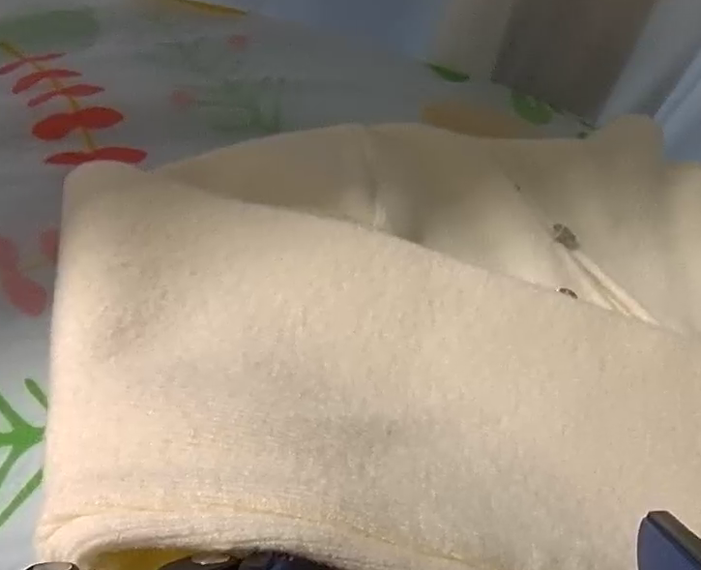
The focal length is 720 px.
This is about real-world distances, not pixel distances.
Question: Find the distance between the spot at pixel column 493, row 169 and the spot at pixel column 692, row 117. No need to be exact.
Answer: I'd say 17 cm.

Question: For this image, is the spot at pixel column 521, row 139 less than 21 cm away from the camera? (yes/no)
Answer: no

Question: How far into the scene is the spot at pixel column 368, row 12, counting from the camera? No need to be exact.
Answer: Roughly 36 cm from the viewpoint.

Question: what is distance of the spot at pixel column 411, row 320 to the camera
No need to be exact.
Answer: The spot at pixel column 411, row 320 sits about 19 cm away.

